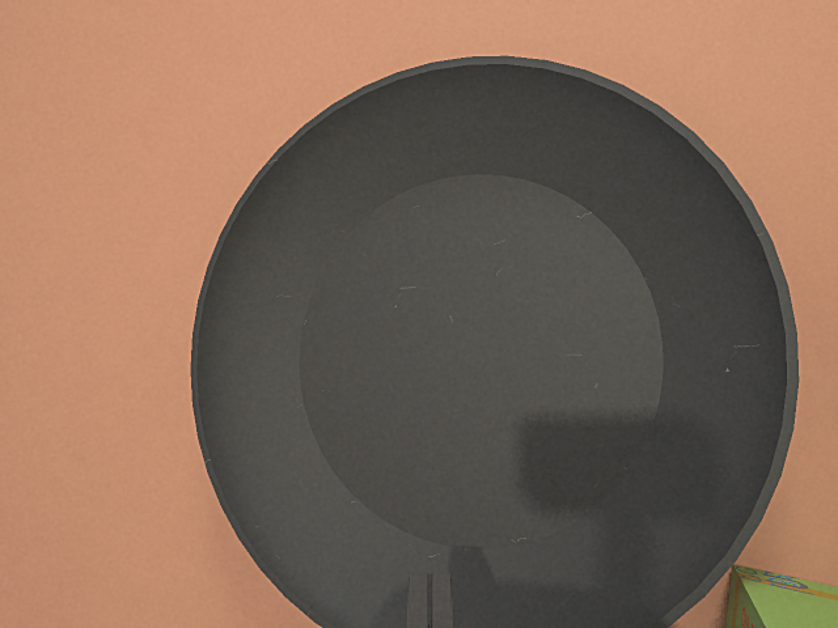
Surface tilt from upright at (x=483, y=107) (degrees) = 55
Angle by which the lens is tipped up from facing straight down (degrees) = 20
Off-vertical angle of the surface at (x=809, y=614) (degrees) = 0
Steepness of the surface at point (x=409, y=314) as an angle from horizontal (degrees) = 0
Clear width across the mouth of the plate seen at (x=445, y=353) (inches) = 8.0
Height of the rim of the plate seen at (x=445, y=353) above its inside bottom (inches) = 0.9
